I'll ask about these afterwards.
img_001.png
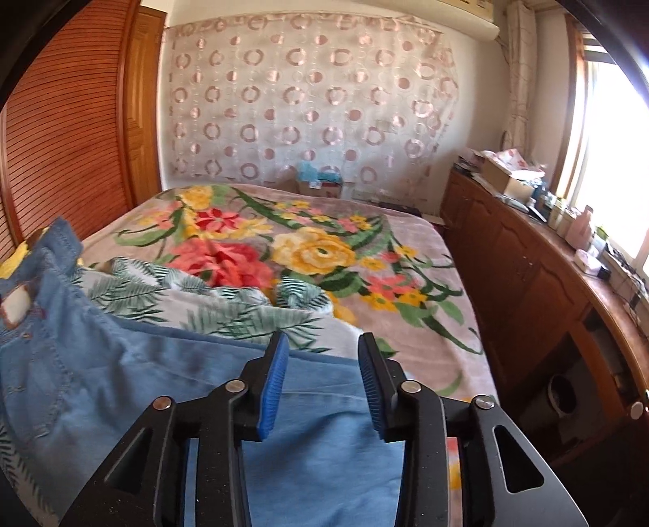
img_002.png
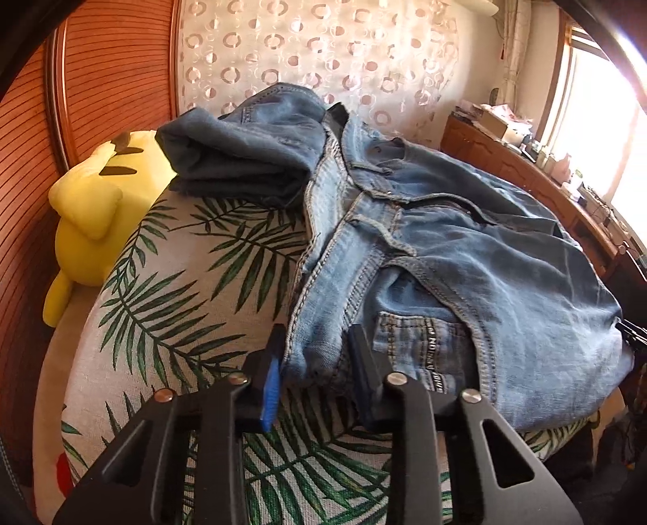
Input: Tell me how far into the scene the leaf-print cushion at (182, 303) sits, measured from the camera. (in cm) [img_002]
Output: 12.9 cm
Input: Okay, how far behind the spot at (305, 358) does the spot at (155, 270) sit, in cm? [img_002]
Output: 4.6 cm
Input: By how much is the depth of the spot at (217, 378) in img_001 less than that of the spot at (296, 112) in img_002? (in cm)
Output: 9.4 cm
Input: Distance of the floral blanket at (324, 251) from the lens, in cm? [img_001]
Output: 81.9 cm
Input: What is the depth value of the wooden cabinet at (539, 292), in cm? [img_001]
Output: 75.3 cm
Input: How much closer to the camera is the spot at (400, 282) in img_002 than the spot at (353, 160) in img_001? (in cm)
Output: 144.3 cm
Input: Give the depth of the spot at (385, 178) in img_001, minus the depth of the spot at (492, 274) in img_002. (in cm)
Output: 145.7 cm
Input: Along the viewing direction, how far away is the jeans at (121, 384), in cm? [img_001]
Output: 13.8 cm
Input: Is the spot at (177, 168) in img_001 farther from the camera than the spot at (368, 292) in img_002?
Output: yes
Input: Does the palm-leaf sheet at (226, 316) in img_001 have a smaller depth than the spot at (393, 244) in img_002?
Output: no
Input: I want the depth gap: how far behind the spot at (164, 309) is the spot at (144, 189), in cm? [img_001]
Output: 128.8 cm
